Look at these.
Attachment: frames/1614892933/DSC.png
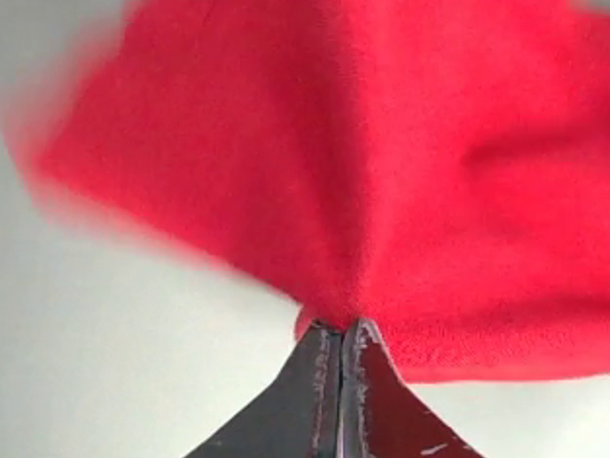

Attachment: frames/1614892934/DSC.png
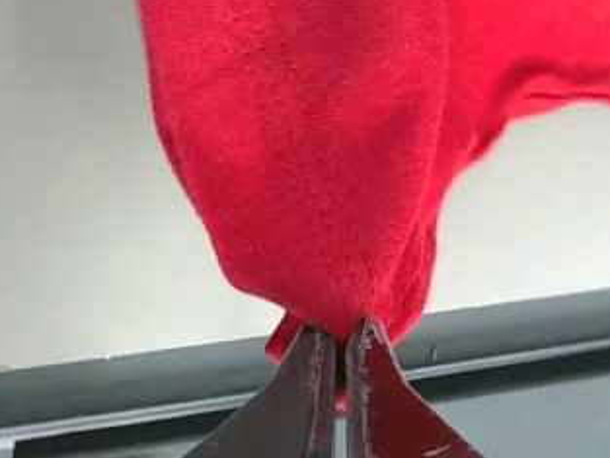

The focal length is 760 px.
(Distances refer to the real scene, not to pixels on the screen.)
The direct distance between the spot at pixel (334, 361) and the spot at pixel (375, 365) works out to 8 millimetres.
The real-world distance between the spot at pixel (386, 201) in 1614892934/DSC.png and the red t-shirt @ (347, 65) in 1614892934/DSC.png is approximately 28 millimetres.
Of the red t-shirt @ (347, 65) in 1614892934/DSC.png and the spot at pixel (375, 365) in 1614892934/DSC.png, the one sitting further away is the red t-shirt @ (347, 65) in 1614892934/DSC.png.
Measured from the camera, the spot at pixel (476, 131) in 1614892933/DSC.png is 264 millimetres away.
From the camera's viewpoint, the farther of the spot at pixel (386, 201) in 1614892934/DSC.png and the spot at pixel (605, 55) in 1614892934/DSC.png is the spot at pixel (605, 55) in 1614892934/DSC.png.
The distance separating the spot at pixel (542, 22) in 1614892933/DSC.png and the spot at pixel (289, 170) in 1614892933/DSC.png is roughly 119 millimetres.
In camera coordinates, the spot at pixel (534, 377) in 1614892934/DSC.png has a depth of 293 millimetres.
